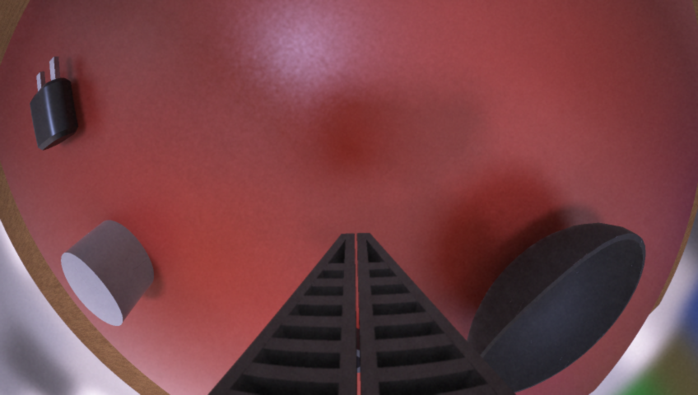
[request] Tell me if the cylinder located at column 109, row 271 is farther away than the bowl located at column 562, row 308. Write 1 for yes and 0 for no.
[reply] 0
[request] Estimate depth: the point at column 520, row 159. Spell it out.
[reply] one hundred seven millimetres
[request] Please estimate how far the point at column 274, row 283 lies from the bowl located at column 562, row 308. Spell it out.
[reply] two hundred one millimetres
[request] Guess how far the plug located at column 67, row 114 is from the lens. Spell it out.
[reply] seventy-nine millimetres
[request] Please tell me whether the point at column 274, row 283 or the point at column 489, row 166 is farther from the camera.
[reply] the point at column 274, row 283
[request] does the point at column 331, row 215 sit closer to the lens than the point at column 330, row 89 does
Write 1 for yes and 0 for no.
[reply] 0
[request] Guess how far the point at column 531, row 45 is from the lens. Spell it out.
[reply] eighty-five millimetres
[request] Check whether the distance from the camera to the point at column 546, row 148 is below 200 millimetres. Write 1 for yes and 0 for no.
[reply] 1
